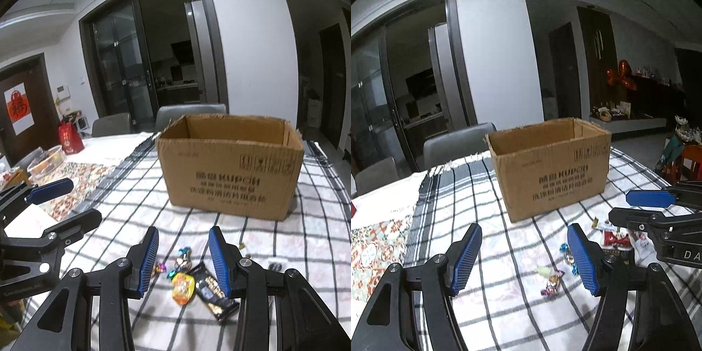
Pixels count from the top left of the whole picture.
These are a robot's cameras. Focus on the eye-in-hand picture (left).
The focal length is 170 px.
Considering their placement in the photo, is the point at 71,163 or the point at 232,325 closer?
the point at 232,325

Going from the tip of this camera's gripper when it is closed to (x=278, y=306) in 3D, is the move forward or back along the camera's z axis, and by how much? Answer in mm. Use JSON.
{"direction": "back", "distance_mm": 75}

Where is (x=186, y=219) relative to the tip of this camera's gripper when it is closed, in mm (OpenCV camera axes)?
(14, 40, 188)

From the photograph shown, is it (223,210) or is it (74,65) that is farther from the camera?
(74,65)

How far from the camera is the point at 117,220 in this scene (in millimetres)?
346

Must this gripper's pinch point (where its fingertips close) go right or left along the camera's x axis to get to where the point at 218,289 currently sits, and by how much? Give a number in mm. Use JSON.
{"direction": "right", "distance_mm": 50}

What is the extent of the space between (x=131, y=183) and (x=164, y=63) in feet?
12.673

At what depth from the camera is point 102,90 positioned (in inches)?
70.13

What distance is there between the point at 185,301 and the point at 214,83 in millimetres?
1531

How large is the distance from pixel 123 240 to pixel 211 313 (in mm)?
208

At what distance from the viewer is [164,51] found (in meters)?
2.968

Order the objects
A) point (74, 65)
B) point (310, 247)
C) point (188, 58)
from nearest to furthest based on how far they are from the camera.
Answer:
point (310, 247), point (74, 65), point (188, 58)

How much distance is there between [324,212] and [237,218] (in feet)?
0.663

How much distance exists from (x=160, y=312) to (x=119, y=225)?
0.202 m

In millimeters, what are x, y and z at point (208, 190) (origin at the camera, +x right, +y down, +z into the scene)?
(57, 26, 283)

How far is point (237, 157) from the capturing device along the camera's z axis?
22.2cm

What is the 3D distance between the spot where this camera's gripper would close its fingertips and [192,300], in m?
0.141

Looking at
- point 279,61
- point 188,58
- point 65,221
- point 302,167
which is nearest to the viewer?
point 65,221

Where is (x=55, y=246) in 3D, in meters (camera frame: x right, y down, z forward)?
(-0.084, 0.047, 0.086)

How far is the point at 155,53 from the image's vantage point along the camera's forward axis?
304.2 centimetres

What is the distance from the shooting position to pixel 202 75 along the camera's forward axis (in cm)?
142.2

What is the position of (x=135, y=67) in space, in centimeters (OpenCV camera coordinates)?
(-43.4, -115.3, 146.6)

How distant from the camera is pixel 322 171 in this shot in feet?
1.127

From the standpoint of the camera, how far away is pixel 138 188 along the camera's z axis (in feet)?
1.413

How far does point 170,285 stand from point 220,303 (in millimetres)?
79

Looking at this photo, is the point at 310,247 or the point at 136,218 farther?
the point at 136,218

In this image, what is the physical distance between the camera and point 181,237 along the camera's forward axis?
28.2cm
